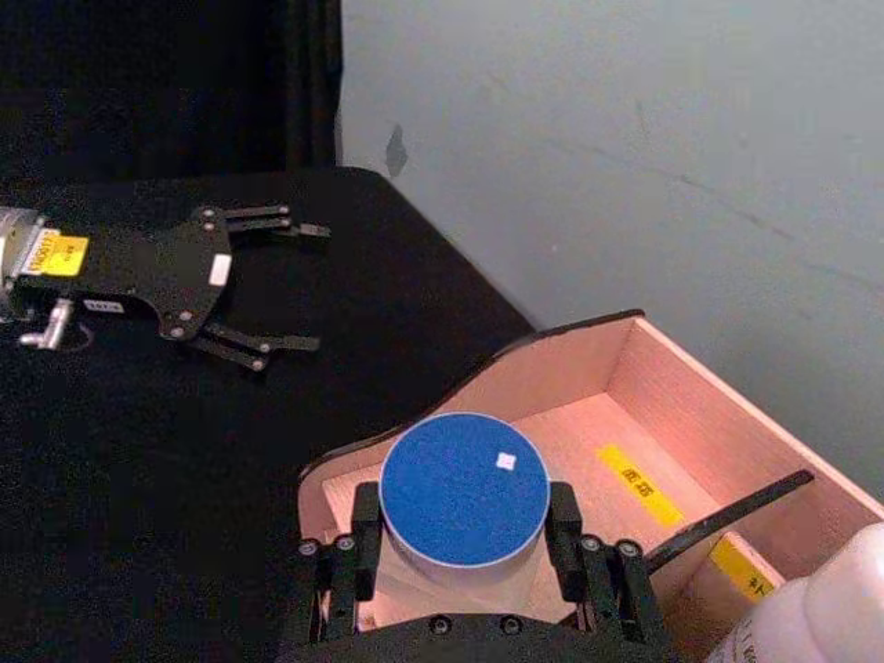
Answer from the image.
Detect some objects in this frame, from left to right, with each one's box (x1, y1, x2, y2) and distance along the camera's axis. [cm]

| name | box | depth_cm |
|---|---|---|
| wooden box | [298, 312, 884, 660] | 29.0 |
| white plastic bottle | [706, 523, 884, 663] | 12.3 |

